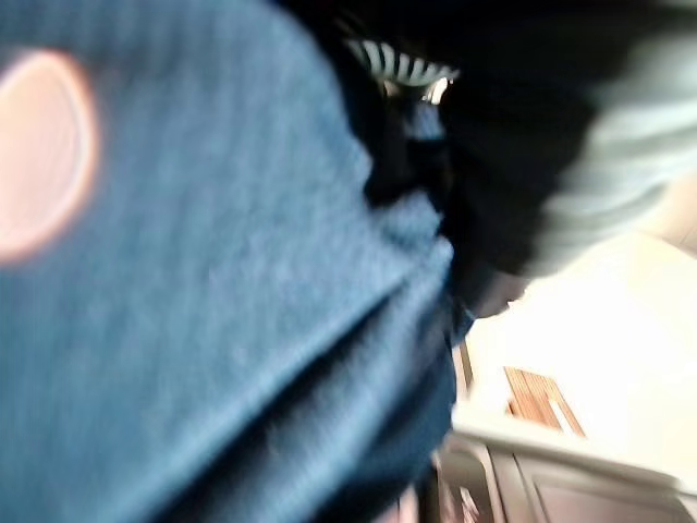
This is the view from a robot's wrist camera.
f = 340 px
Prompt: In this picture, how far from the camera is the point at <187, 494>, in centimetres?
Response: 7.1 centimetres

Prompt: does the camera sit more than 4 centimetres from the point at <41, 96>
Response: yes

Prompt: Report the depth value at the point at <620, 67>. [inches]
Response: 3.3 inches

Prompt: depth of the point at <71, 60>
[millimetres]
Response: 82 millimetres

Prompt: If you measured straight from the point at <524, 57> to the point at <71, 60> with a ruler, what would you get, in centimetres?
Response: 10.6 centimetres

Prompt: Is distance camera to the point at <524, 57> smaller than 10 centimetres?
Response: yes

